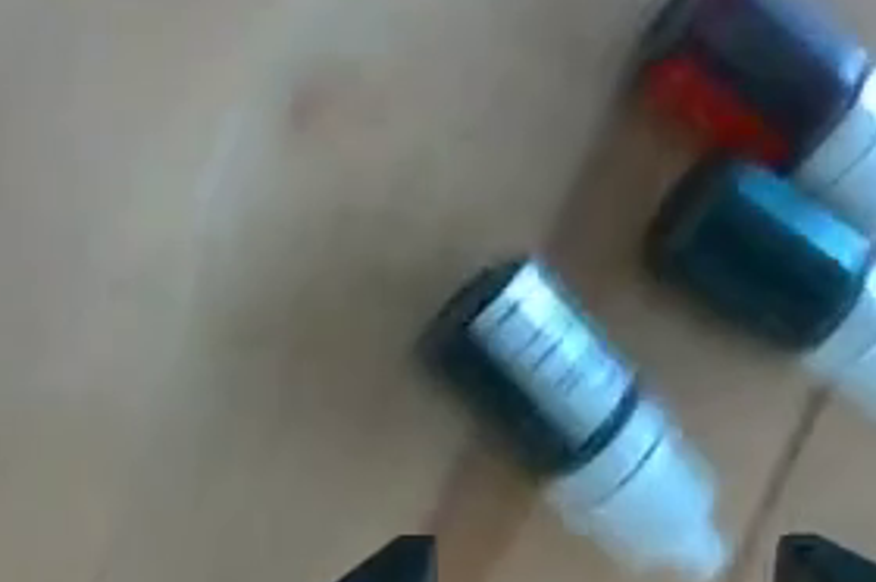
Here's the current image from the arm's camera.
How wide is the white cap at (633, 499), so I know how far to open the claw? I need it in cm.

Roughly 1.6 centimetres.

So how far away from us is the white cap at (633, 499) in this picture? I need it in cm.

12.8 centimetres.

